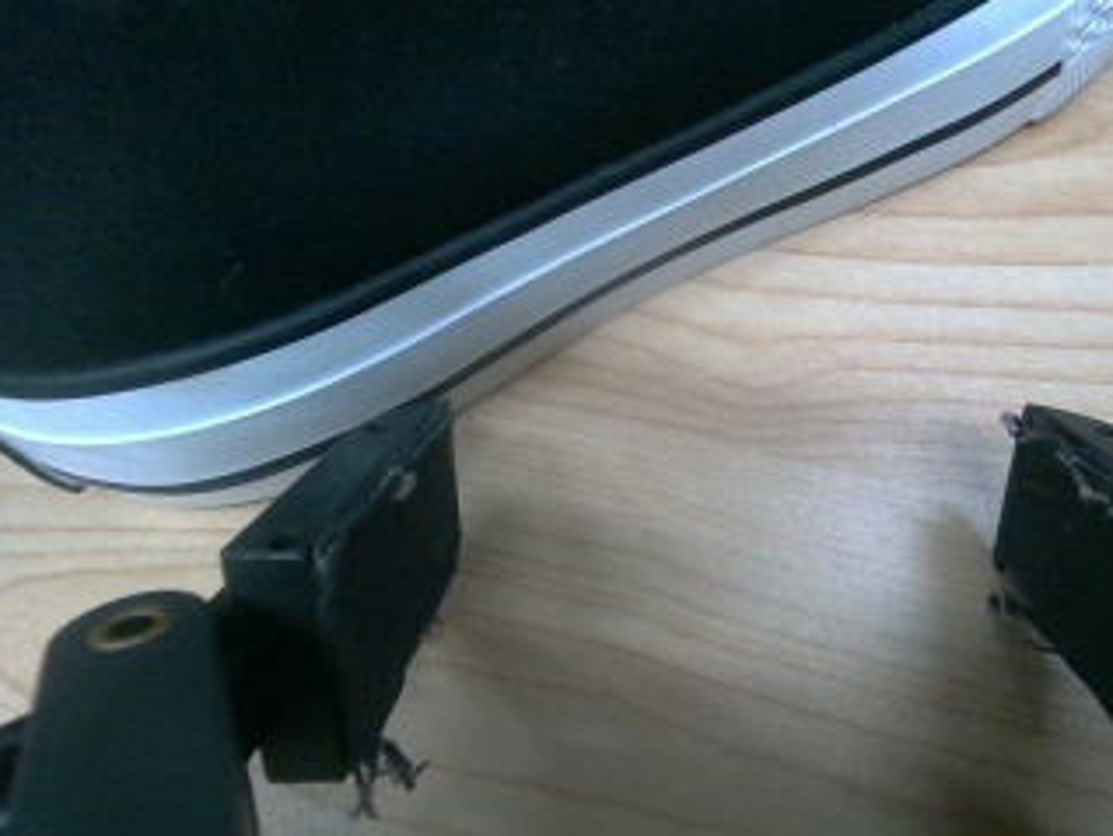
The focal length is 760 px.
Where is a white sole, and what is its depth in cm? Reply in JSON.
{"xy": [204, 438], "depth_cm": 8.9}
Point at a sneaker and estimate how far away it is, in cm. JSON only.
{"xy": [285, 215], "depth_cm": 7.9}
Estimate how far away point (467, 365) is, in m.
0.106
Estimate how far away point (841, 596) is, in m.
0.103
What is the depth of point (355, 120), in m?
0.076
